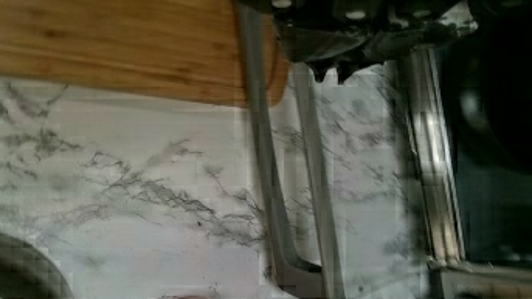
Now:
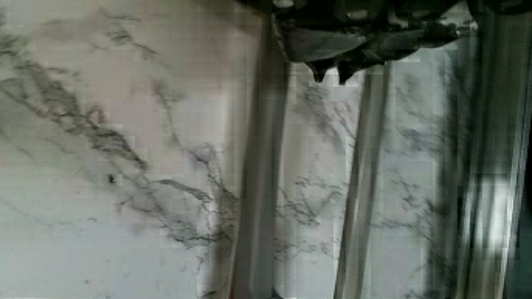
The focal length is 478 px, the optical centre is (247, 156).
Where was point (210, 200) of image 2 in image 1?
[253, 218]
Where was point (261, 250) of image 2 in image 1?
[284, 238]
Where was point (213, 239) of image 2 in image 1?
[261, 238]
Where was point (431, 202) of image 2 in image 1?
[395, 172]
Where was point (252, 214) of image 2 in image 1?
[274, 221]
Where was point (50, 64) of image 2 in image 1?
[155, 178]
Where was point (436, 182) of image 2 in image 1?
[395, 159]
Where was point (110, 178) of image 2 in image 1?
[199, 223]
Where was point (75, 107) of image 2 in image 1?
[172, 194]
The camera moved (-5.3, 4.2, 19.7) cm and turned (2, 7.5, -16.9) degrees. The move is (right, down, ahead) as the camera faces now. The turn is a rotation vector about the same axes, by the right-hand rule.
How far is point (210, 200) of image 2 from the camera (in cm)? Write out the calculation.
Same point in image 1: (253, 218)
Lens distortion: small
With the camera's turn undone = (253, 218) rotated by (-2, -7.5, 16.9) degrees = (170, 225)
Shift in x = 170 - 210 = -40 px
Pixels from centre = 170 - 247 = -77 px
Depth = (focal length * move right - pixels from centre * move ahead) / shift = (478 * (-5.3) - (-77) * 19.7) / (-40) = (-2533.4 - (-1516.9)) / (-40) = -1016.5 / (-40) = 25.4 cm
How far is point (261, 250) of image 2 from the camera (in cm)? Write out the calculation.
Same point in image 1: (284, 238)
Lens distortion: small
With the camera's turn undone = (284, 238) rotated by (-2, -7.5, 16.9) degrees = (194, 253)
Shift in x = 194 - 261 = -67 px
Pixels from centre = 194 - 247 = -53 px
Depth = (focal length * move right - pixels from centre * move ahead) / shift = (478 * (-5.3) - (-53) * 19.7) / (-67) = (-2533.4 - (-1044.1)) / (-67) = -1489.3 / (-67) = 22.2 cm
